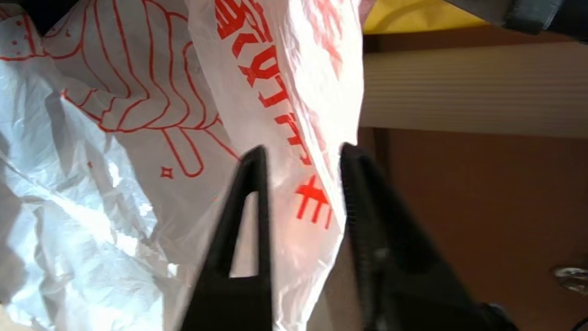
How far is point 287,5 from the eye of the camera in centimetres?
13.2

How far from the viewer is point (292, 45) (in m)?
0.131

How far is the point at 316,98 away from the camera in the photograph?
133 millimetres

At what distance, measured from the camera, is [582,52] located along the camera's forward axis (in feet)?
1.885

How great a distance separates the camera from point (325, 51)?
0.451 feet

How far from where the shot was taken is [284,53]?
5.17 inches

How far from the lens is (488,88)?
2.095ft

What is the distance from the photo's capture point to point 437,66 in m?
0.687
